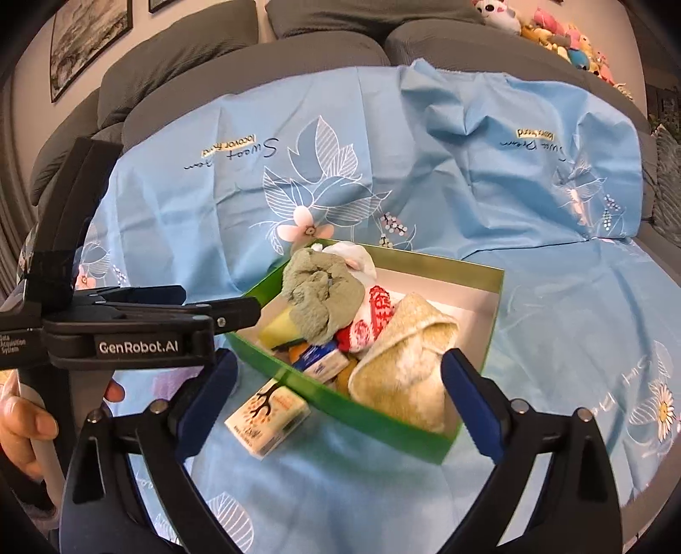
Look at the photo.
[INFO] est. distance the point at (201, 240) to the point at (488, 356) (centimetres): 44
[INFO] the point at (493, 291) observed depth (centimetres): 27
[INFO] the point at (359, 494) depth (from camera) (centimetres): 16
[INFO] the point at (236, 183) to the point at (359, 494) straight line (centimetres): 41
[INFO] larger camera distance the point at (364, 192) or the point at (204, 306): point at (364, 192)
